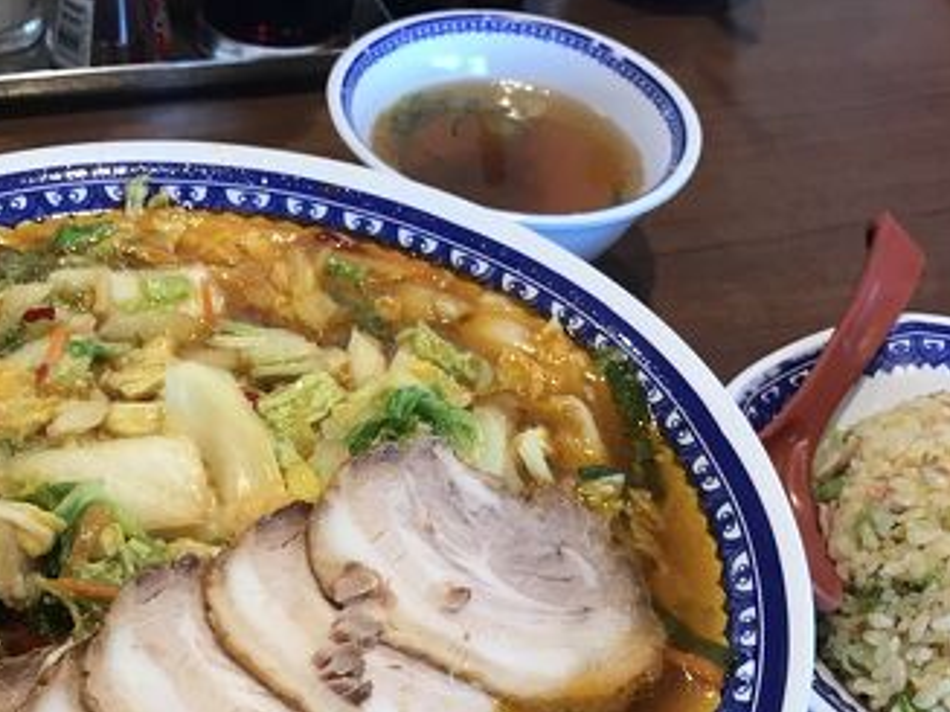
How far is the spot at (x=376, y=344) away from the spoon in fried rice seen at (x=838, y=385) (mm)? Close to 117 mm.
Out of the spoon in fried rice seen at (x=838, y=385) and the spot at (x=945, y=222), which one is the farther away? The spot at (x=945, y=222) lies farther out.
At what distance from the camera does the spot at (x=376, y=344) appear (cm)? That's 50.4 cm.
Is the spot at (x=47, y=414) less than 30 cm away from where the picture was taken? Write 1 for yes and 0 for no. 0
